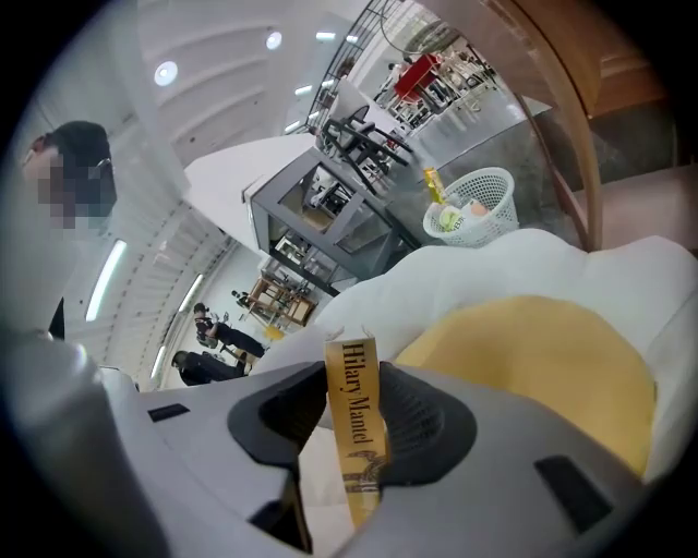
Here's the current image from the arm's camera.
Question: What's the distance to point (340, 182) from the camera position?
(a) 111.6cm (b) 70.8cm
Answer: (b)

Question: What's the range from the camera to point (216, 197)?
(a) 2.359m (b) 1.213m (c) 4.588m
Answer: (a)

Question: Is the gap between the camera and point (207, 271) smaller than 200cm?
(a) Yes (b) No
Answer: (b)

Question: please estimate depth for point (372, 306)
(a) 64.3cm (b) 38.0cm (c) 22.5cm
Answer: (b)

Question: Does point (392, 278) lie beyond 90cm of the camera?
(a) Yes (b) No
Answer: (b)

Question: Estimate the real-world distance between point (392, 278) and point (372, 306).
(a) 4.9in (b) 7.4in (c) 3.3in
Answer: (c)

